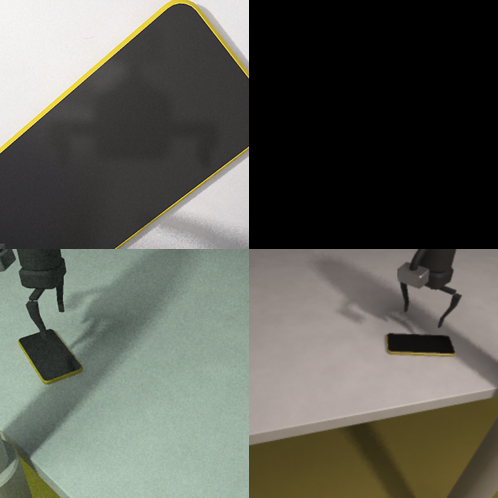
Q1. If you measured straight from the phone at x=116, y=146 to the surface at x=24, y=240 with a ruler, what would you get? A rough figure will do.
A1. 6 cm

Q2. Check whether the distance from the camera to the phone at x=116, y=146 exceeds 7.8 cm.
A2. Yes

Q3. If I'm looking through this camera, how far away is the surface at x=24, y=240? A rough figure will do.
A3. 17 cm

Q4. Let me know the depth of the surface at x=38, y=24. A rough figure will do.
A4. 15 cm

